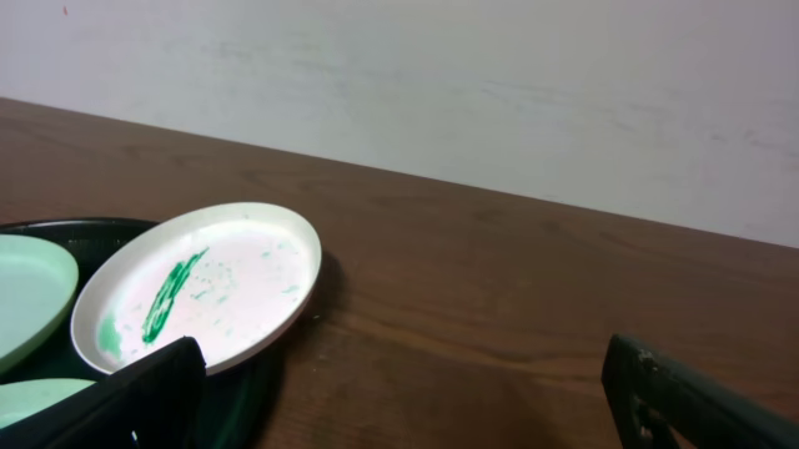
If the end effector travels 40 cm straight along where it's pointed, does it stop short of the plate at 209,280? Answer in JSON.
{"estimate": false}
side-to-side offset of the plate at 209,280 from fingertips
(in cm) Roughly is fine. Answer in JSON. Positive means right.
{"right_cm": -16}
